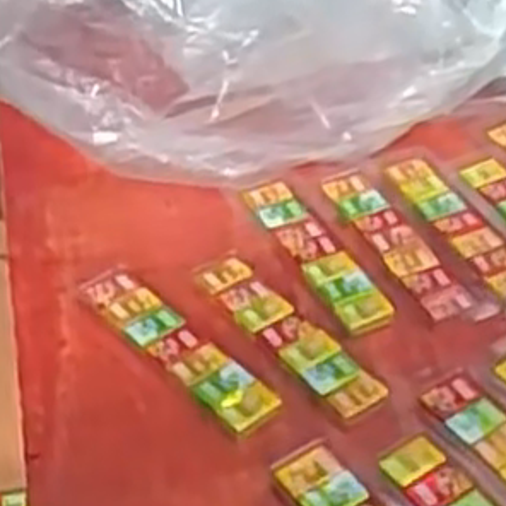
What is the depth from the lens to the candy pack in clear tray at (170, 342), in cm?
54.3
